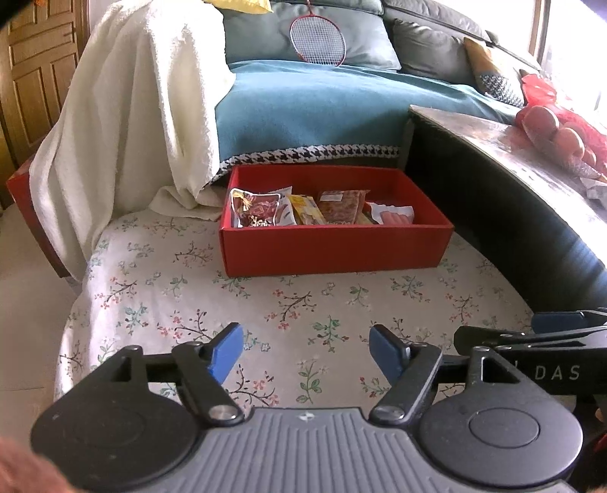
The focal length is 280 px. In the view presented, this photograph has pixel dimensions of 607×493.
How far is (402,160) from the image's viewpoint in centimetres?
50.6

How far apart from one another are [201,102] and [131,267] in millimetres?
230

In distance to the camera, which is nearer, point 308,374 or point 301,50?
point 308,374

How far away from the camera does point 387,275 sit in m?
0.34

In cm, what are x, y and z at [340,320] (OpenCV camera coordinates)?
(3.7, 6.0, 29.0)

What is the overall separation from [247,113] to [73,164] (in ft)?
0.93

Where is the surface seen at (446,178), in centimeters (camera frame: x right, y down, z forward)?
(23.7, -14.0, 41.7)

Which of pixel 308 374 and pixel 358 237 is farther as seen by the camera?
pixel 358 237

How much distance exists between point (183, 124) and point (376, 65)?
0.86m

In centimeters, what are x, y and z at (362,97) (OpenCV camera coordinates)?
(10.0, -28.6, 42.4)

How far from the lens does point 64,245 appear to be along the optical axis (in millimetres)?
365

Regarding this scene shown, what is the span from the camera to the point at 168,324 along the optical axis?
0.27 m

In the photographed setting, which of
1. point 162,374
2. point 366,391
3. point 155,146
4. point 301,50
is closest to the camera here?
point 162,374

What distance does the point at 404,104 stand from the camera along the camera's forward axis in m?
0.44

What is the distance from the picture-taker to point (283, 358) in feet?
0.84

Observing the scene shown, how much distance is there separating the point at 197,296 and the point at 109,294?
0.380ft

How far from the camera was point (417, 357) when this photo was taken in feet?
0.28

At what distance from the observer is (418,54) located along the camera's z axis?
904 mm

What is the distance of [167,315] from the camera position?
0.904 ft

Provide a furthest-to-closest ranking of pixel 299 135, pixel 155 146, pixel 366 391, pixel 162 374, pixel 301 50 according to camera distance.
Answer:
pixel 301 50, pixel 299 135, pixel 155 146, pixel 366 391, pixel 162 374

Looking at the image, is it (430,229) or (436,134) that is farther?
(436,134)

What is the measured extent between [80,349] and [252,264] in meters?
0.23

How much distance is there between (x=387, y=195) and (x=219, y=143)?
0.953 ft
